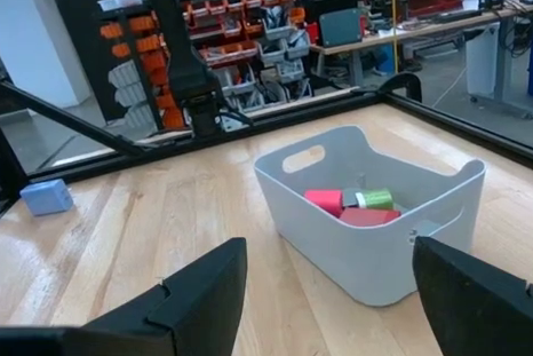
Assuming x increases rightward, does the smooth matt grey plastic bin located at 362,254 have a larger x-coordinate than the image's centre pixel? yes
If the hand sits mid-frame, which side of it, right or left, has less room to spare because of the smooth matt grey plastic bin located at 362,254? right
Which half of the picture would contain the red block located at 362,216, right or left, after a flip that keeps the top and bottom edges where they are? left
